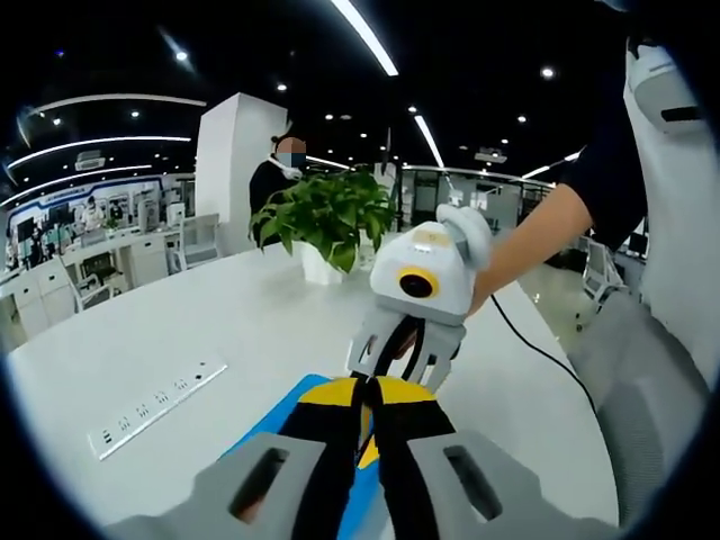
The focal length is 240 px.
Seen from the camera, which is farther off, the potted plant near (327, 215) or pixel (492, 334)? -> The potted plant near (327, 215) is more distant.
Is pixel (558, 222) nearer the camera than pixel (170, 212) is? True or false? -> true
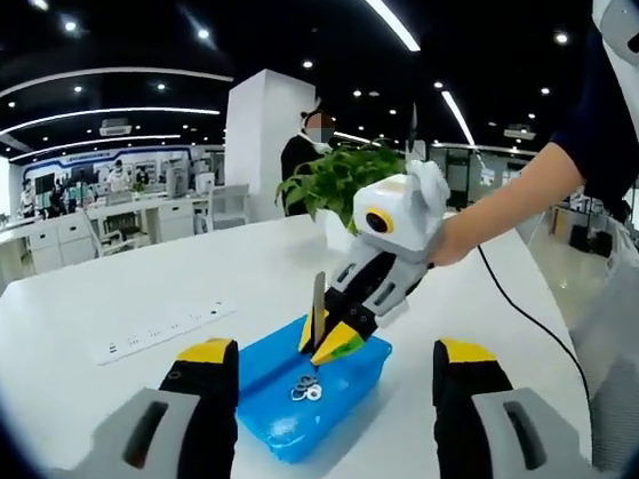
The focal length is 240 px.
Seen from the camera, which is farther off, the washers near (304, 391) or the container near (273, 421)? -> The washers is more distant.
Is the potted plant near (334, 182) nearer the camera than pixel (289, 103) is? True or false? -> true
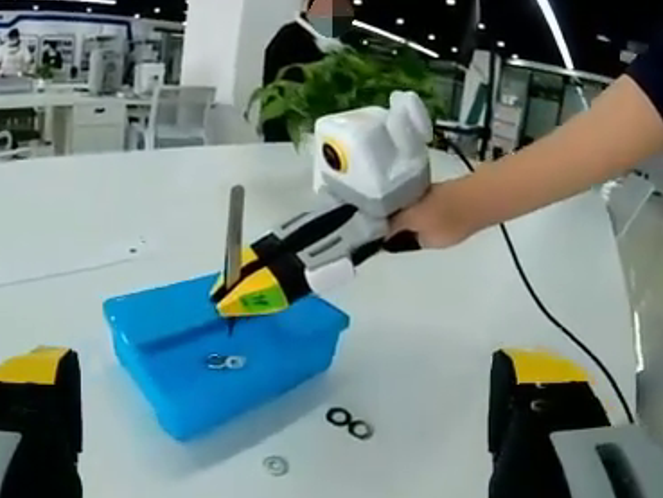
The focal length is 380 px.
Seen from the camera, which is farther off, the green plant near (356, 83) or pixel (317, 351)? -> The green plant near (356, 83) is more distant.
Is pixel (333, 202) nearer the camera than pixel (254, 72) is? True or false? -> true
